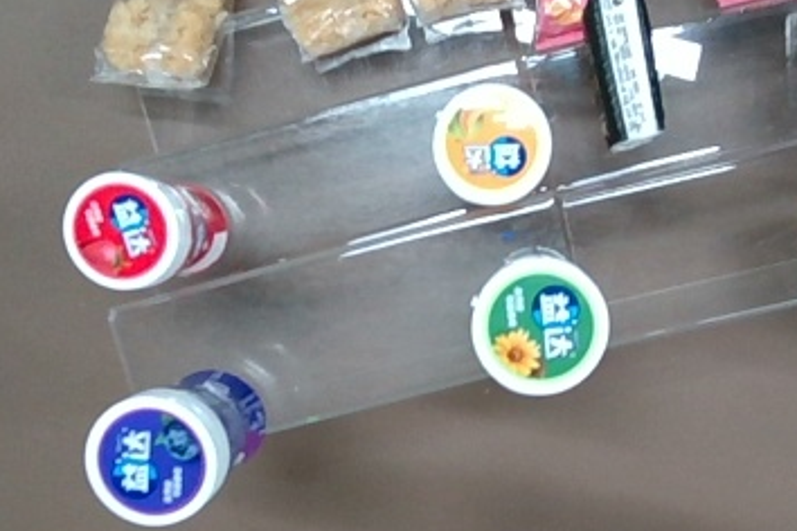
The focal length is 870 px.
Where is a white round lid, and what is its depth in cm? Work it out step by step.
Position in the image: (491, 147)
Edge pixels: (493, 84), (493, 205)
Size in the image = 205 - 84 = 121 px
Actual size: about 5.5 cm
Depth = focal length * actual size / size in the image = 870 * 5.5 / 121 = 39.5 cm
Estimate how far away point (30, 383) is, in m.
0.585
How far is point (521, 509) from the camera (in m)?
0.593
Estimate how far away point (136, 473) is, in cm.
35.2
